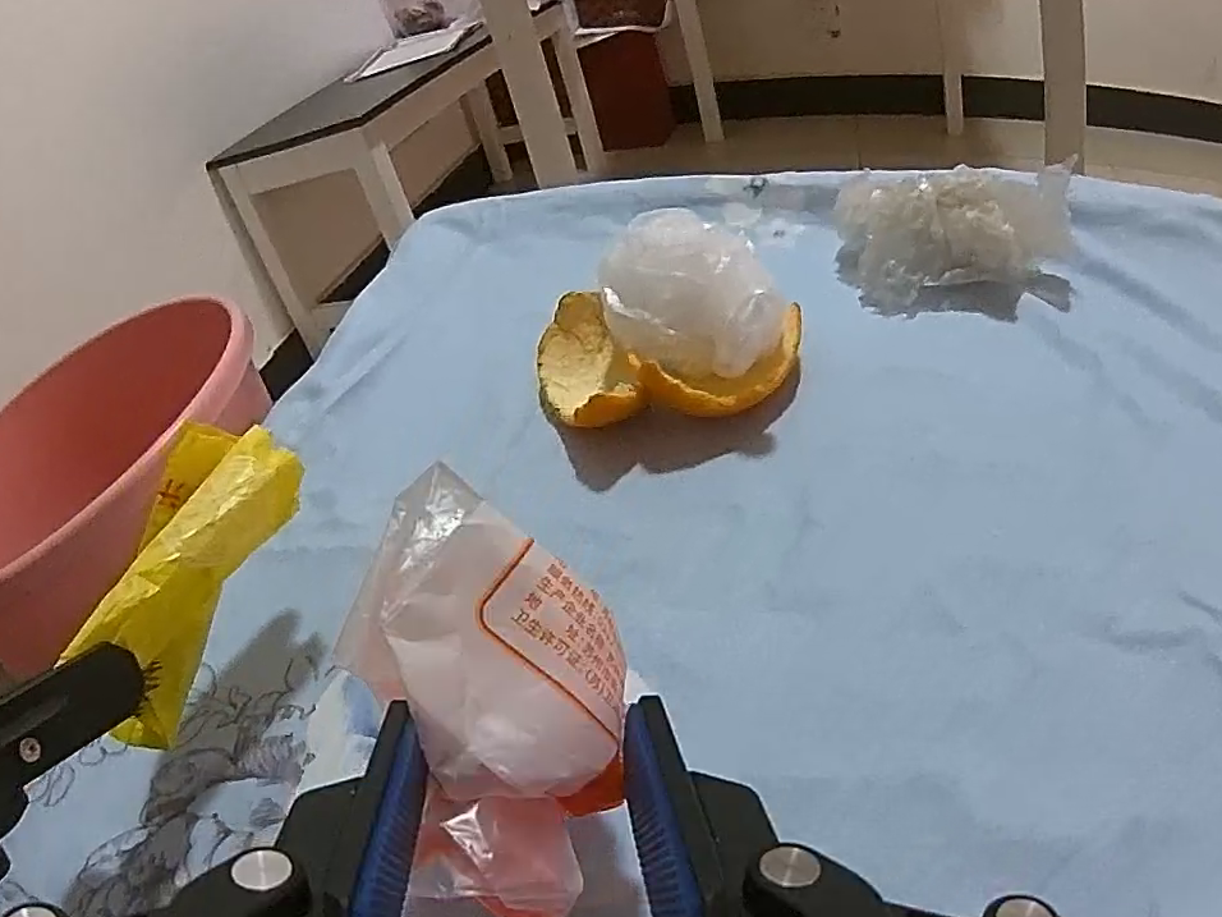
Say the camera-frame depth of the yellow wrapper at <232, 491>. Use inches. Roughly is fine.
~8 in
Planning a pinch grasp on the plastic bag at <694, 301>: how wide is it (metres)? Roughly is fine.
~0.06 m
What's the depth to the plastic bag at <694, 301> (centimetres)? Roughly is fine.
~23 cm
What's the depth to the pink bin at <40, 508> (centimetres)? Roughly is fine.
~41 cm
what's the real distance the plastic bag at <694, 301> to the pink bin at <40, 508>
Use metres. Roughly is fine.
~0.40 m
